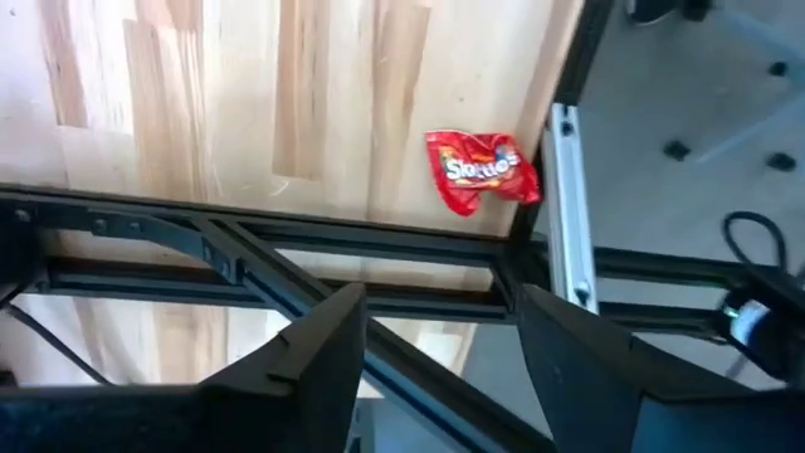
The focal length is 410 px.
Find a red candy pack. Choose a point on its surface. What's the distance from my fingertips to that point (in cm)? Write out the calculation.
Where the fingertips would meet: at (443, 301), depth ~ 11.0 cm
Red candy pack: at (479, 164), depth ~ 28.6 cm
Ahead = object depth - fingertip depth = 28.6 - 11.0 = 17.6 cm
Right of the fingertips ~ 4.2 cm
Down from the fingertips ~ -6.5 cm
Distance = sqrt(ahead**2 + right**2 + down**2) = sqrt(17.6**2 + 4.2**2 + (-6.5)**2) = 19.2 cm
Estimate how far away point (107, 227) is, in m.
0.266
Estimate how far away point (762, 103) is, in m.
1.198
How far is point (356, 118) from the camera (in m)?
0.277
